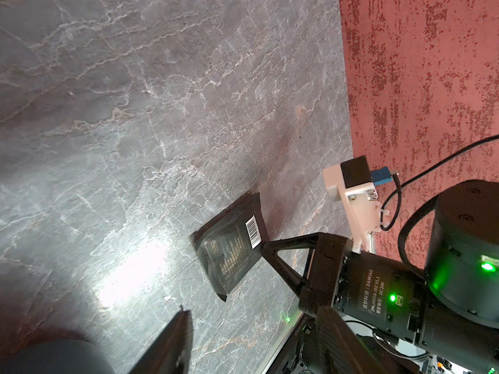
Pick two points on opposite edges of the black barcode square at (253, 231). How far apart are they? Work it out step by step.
True span ≈ 3.5 cm
Opposite edges: (250, 218), (257, 246)
Apparent span = √((257 − 250)² + (246 − 218)²) = 29 px
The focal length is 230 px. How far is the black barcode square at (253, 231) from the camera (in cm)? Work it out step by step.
Depth = focal length × true span / apparent span = 230 × 3.5 / 29 = 27.8 cm
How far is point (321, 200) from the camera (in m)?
0.375
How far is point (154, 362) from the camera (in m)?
0.067
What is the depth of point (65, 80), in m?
0.138
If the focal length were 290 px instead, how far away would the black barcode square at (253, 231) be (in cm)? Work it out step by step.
Depth = focal length × true span / apparent span = 290 × 3.5 / 29 = 35.0 cm
